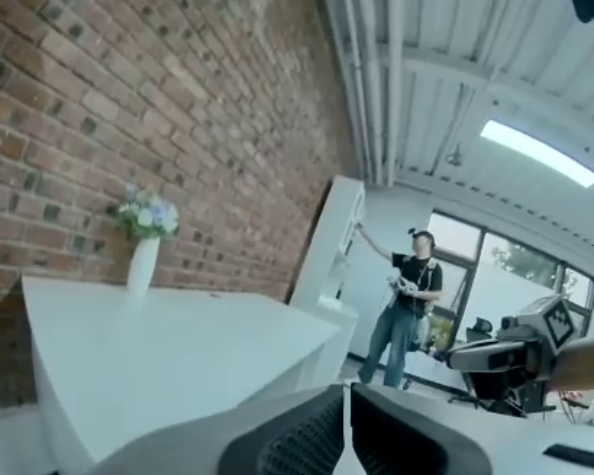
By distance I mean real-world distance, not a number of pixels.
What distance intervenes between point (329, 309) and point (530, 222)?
331.1 centimetres

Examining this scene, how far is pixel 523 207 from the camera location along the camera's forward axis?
7.263ft

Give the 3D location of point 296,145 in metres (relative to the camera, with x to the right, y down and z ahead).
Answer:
(-0.015, -0.599, 1.419)

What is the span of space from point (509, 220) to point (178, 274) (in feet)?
12.657

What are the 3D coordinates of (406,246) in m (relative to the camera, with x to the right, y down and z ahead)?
(1.515, 0.098, 2.812)

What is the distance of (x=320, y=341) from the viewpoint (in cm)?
83.7

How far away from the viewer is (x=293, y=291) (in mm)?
2048

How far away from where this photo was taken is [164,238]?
0.797 metres

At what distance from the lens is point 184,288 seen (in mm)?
927

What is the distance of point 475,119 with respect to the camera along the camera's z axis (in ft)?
5.345

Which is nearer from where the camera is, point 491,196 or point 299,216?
point 299,216

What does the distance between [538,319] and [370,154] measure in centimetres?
264.3

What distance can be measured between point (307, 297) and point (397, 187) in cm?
228.4

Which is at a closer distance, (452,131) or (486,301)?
(452,131)

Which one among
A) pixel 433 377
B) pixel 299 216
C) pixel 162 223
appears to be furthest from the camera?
pixel 433 377

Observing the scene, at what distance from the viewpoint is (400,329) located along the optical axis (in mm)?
1753

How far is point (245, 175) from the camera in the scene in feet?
3.631

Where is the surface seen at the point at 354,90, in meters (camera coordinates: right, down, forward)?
(0.447, -1.303, 1.745)

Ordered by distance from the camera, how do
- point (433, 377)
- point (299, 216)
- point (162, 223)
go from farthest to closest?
point (433, 377) → point (299, 216) → point (162, 223)

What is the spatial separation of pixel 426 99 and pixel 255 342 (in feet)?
8.110

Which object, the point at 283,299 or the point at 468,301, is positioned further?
the point at 468,301

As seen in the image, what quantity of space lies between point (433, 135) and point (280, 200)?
2.033 meters

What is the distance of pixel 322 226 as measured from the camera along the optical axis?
1917mm
